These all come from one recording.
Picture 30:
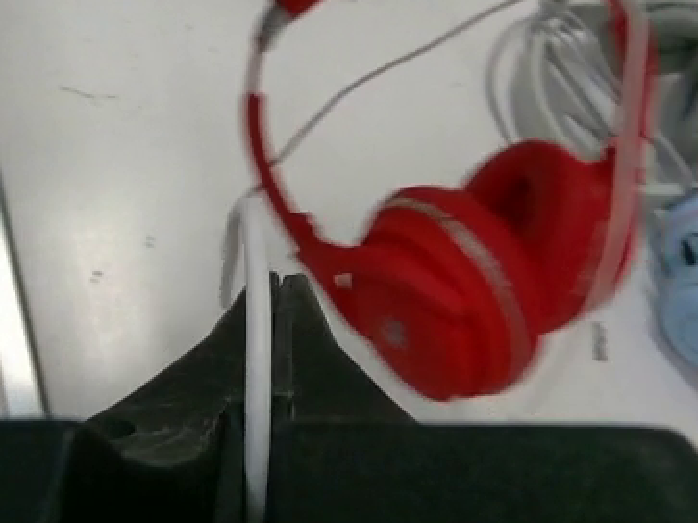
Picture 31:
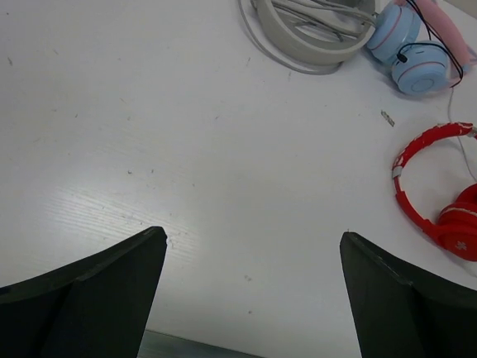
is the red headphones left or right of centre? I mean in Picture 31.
right

